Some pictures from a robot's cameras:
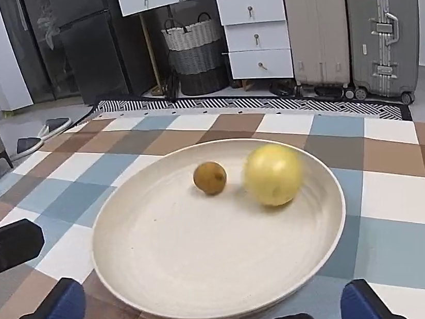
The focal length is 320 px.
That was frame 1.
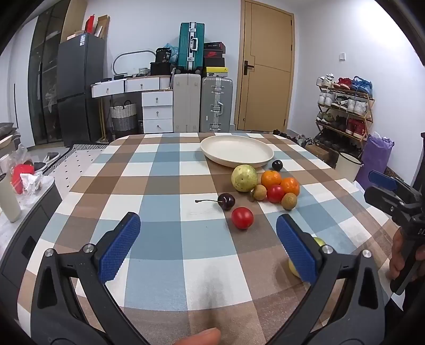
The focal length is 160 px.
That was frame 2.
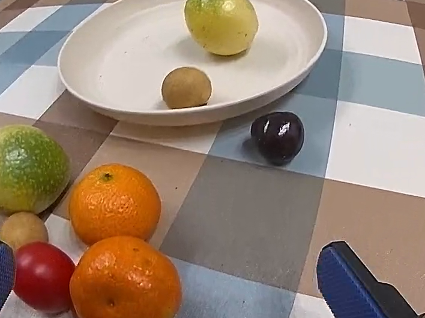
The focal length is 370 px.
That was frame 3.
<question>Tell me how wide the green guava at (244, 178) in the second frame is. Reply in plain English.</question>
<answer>roughly 4.8 cm</answer>
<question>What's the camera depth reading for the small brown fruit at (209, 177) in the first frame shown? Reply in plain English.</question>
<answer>Its depth is about 27.5 cm.</answer>
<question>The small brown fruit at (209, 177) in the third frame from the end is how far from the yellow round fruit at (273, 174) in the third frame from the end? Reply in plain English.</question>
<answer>Best guess: 6.3 cm.</answer>
